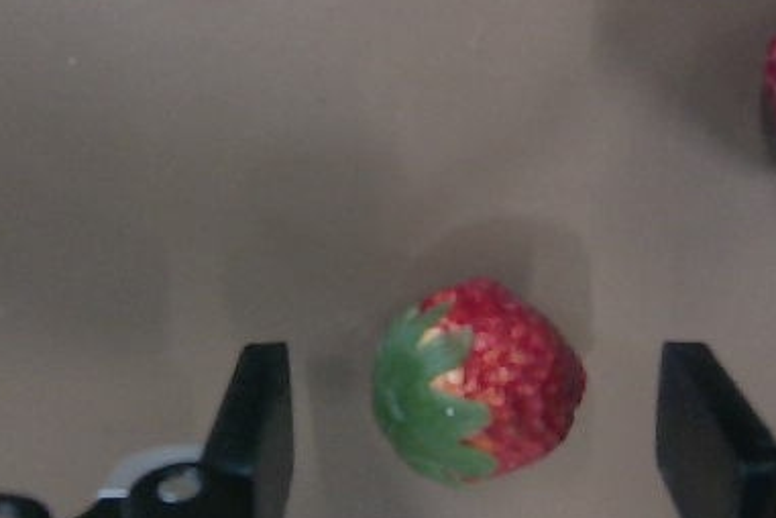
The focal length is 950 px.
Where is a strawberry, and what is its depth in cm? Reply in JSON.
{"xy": [479, 384], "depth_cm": 14.0}
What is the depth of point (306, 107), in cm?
14.9
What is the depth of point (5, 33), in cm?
14.3
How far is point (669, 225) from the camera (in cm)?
16.0
